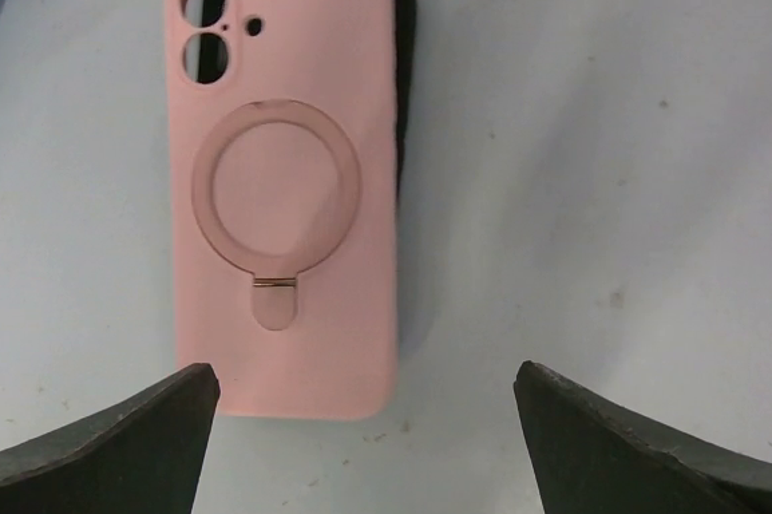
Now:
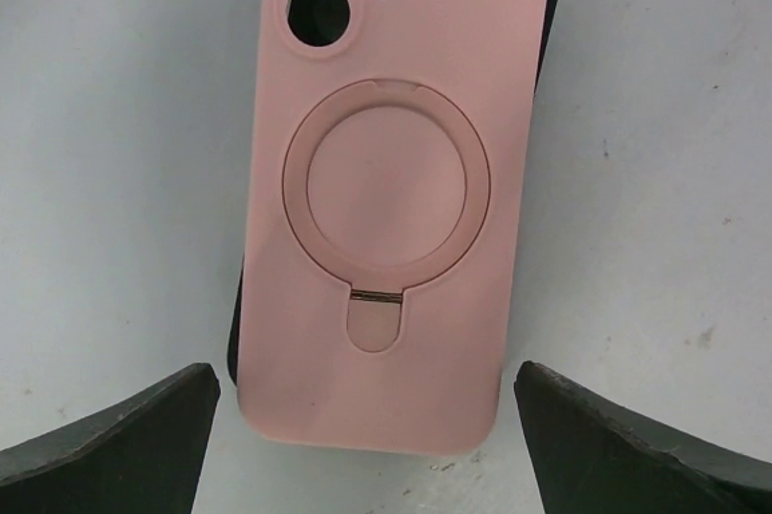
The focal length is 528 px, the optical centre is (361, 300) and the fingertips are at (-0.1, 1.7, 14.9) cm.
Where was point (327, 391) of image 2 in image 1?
[246, 367]
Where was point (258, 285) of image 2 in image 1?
[182, 282]
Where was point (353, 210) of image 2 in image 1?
[250, 211]
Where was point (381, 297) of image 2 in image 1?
[278, 283]
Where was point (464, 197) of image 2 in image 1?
[340, 187]
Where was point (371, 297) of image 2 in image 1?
[270, 283]
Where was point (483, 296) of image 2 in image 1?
[367, 273]
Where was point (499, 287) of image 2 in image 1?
[379, 263]
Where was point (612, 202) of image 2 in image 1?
[502, 177]
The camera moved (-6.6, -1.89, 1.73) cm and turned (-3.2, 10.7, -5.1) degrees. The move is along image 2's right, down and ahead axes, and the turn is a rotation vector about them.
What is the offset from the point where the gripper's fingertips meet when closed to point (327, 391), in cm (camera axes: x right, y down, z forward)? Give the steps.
Same point in image 1: (246, 367)
Lens distortion: small
With the camera's turn undone = (246, 367) rotated by (3.2, -10.7, 5.1) degrees = (133, 325)
Shift in x = 133 - 327 = -194 px
Pixels from centre = 133 - 361 = -228 px
Depth = (focal length * move right - pixels from centre * move ahead) / shift = (528 * (-6.6) - (-228) * 1.73) / (-194) = (-3484.8 - (-394.44)) / (-194) = -3090.36 / (-194) = 15.9 cm
Right of the camera = (x - centre x) * depth / focal length = (327 - 361) * 15.9 / 528 = -1.0 cm
Down from the camera = (y - centre y) * depth / focal length = (391 - 300) * 15.9 / 528 = 2.7 cm
Offset = (right, down, depth) - fingertips = (-1.0, 2.7, 15.9) - (-0.1, 1.7, 14.9) = (-0.9, 1.0, 1.0) cm
Between the fingers? maybe
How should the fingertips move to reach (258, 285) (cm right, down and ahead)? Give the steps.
Same point in image 1: (182, 282)
Lens distortion: small
With the camera's turn undone = (182, 282) rotated by (3.2, -10.7, 5.1) degrees = (66, 227)
Shift in x = 66 - 258 = -192 px
Pixels from centre = 66 - 361 = -295 px
Depth = (focal length * move right - pixels from centre * move ahead) / shift = (528 * (-6.6) - (-295) * 1.73) / (-192) = (-3484.8 - (-510.35)) / (-192) = -2974.45 / (-192) = 15.5 cm
Right of the camera = (x - centre x) * depth / focal length = (258 - 361) * 15.5 / 528 = -3.0 cm
Down from the camera = (y - centre y) * depth / focal length = (285 - 300) * 15.5 / 528 = -0.4 cm
Offset = (right, down, depth) - fingertips = (-3.0, -0.4, 15.5) - (-0.1, 1.7, 14.9) = (-2.9, -2.1, 0.6) cm
Between the fingers? no
